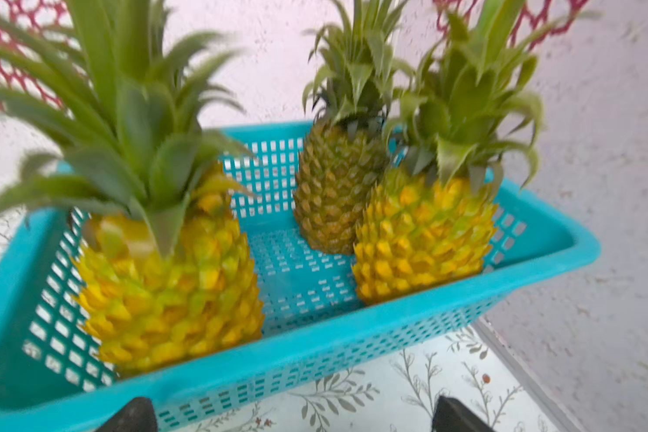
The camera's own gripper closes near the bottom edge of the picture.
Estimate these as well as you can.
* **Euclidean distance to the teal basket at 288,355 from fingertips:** 0.03 meters
